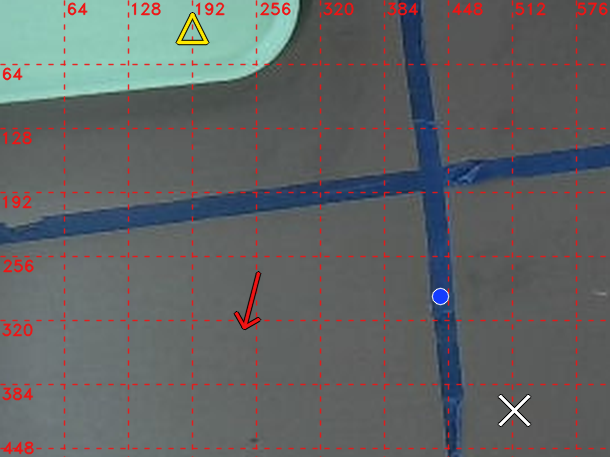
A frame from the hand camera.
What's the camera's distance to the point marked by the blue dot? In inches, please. 18.9
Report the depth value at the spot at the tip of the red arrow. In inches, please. 18.8
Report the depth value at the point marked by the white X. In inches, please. 19.3
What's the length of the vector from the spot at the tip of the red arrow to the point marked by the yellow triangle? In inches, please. 5.4
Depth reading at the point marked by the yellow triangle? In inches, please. 17.8
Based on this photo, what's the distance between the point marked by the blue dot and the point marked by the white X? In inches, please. 2.6
